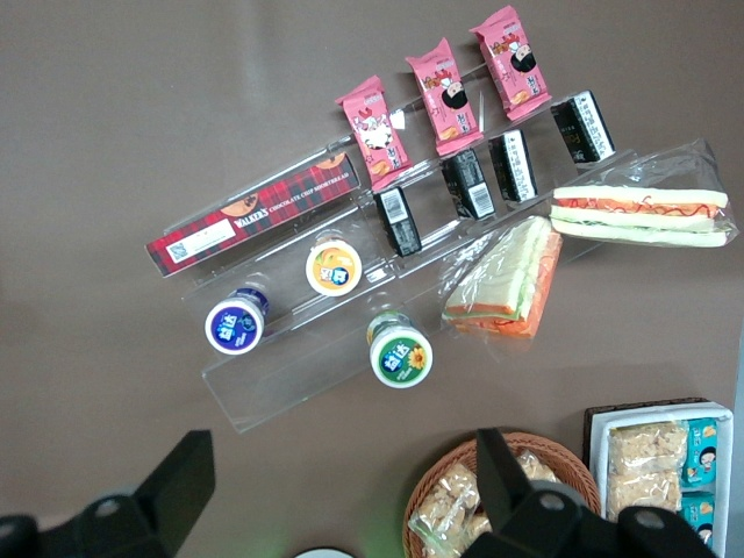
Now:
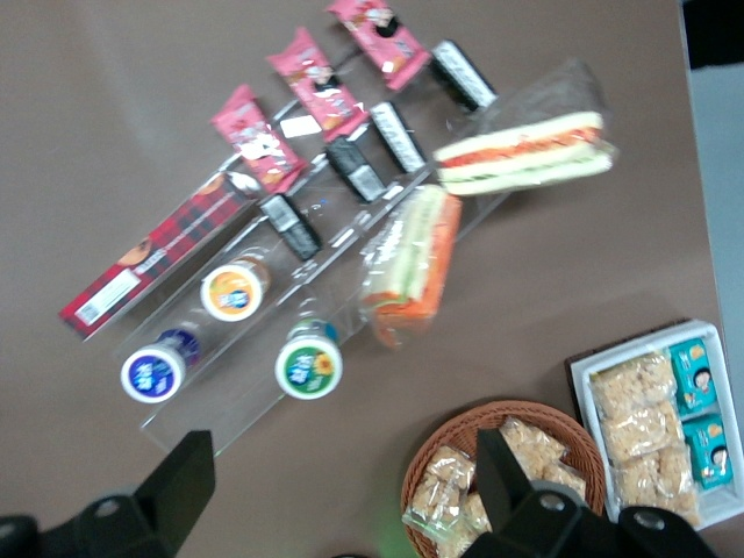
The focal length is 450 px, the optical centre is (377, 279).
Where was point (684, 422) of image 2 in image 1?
[682, 494]
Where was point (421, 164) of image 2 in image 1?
[532, 196]
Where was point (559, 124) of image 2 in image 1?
[687, 195]
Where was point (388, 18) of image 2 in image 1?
[524, 53]
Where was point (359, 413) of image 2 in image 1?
[386, 412]
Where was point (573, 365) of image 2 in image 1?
[595, 416]
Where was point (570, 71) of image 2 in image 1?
[696, 149]
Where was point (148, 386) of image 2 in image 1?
[227, 337]
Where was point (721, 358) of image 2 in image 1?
[730, 442]
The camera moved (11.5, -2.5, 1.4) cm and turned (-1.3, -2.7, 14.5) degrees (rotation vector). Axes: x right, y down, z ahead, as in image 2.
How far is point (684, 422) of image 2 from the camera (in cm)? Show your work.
In image 1: (682, 494)
Lens distortion: small
Corrected for the turn = (682, 494) rotated by (1.3, 2.7, -14.5) degrees = (756, 401)
Disparity in x = 756 - 684 = 72 px
Pixels from centre = 756 - 377 = 379 px
Depth = (focal length * move right - pixels from centre * move ahead) / disparity = (450 * 11.5 - 379 * 1.4) / 72 = (5175 - 530.6) / 72 = 4644.4 / 72 = 64.5 cm
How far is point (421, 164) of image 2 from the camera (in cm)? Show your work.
In image 1: (532, 196)
Lens distortion: small
Corrected for the turn = (532, 196) rotated by (1.3, 2.7, -14.5) degrees = (529, 144)
Disparity in x = 529 - 421 = 108 px
Pixels from centre = 529 - 377 = 152 px
Depth = (focal length * move right - pixels from centre * move ahead) / disparity = (450 * 11.5 - 152 * 1.4) / 108 = (5175 - 212.8) / 108 = 4962.2 / 108 = 45.9 cm
